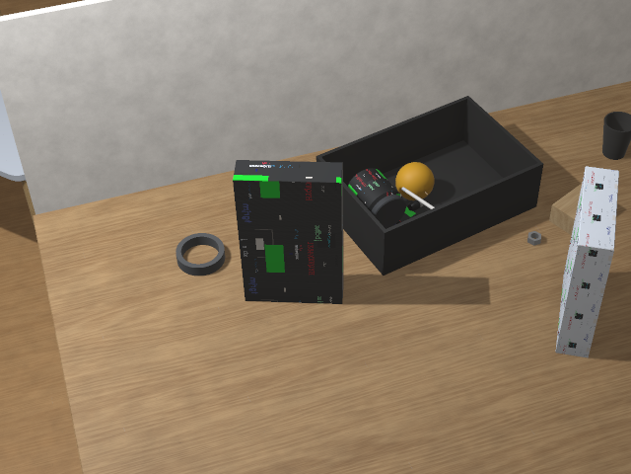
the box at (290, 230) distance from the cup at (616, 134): 0.80 m
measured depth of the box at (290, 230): 2.00 m
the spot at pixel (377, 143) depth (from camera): 2.32 m
